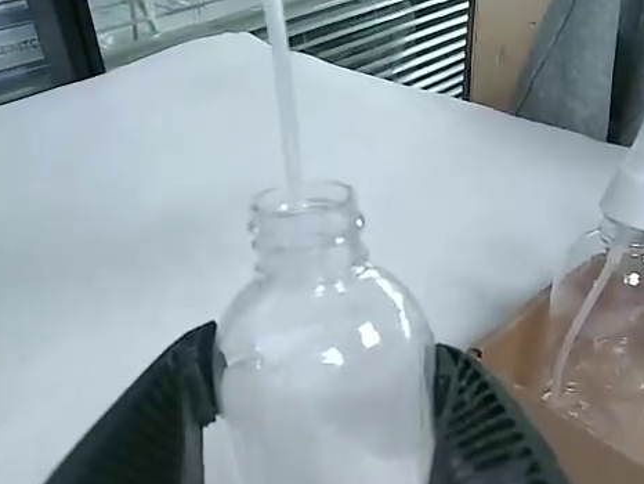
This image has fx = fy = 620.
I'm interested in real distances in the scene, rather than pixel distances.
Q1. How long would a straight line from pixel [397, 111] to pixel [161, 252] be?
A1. About 285 millimeters.

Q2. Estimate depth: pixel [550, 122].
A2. About 555 millimeters.

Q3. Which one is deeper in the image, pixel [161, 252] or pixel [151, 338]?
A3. Pixel [161, 252].

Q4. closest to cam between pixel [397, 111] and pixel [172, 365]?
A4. Pixel [172, 365].

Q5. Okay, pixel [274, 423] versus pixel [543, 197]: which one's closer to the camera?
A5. Pixel [274, 423].

